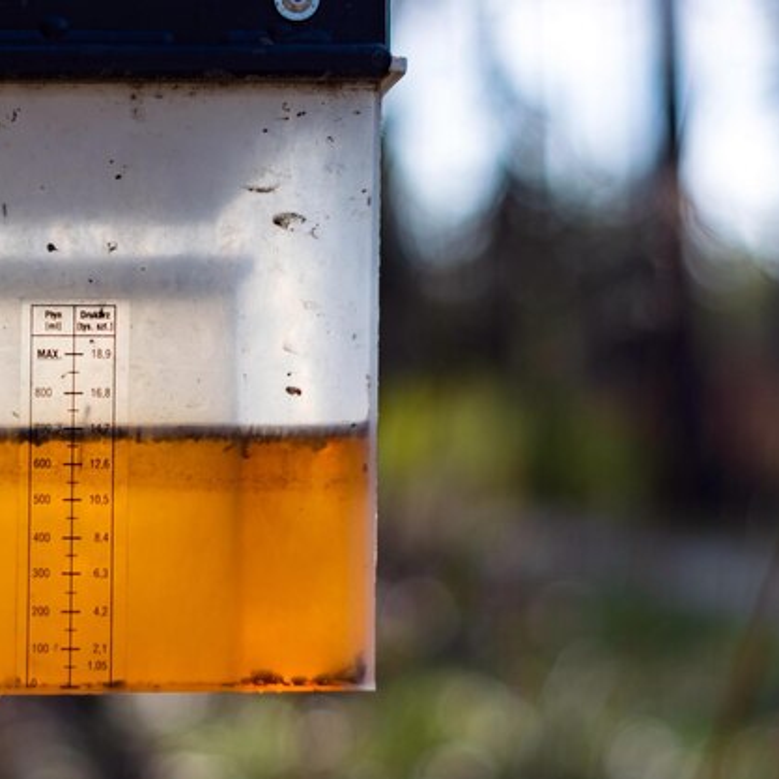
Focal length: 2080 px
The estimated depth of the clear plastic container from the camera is 0.437 m.
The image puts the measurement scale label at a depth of 0.436 m.
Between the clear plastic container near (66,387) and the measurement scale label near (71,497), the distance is 0.023 m.
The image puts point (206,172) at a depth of 0.439 m.
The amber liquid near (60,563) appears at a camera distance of 0.436 m.
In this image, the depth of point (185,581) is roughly 0.436 m.
